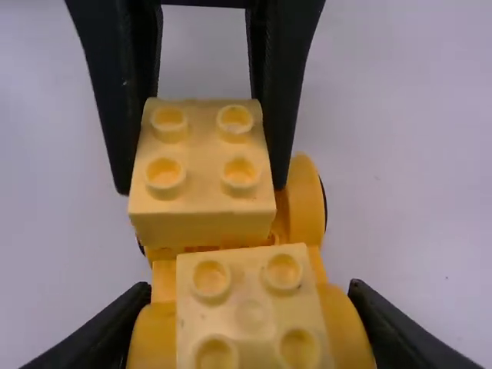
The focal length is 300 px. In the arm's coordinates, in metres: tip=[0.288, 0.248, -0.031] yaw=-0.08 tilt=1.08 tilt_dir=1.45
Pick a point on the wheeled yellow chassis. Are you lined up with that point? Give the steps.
Wheeled yellow chassis: pixel (344, 327)
Going straight down, the gripper lands at: (249, 298)
Gap right in the picture ~ 0.020 m
Gap up in the picture ~ -0.013 m
Picture right, in the arm's axes = (cos(yaw), sin(yaw)) = (cos(-0.08), sin(-0.08)) = (0.997, -0.080)
Picture up, in the arm's axes = (-sin(yaw), cos(yaw)) = (0.080, 0.997)
Move = gap right * picture right + gap up * picture up = 0.020 * (0.997, -0.080) + (-0.013) * (0.080, 0.997) = (0.019, -0.015) m
Goal = tip + move = (0.288, 0.248) + (0.019, -0.015) = (0.307, 0.233) m
Distance to move = sqrt(0.019**2 + (-0.015)**2) = 0.024 m
Lined up (within 0.02 m)? 0.024 >= 0.02, so no
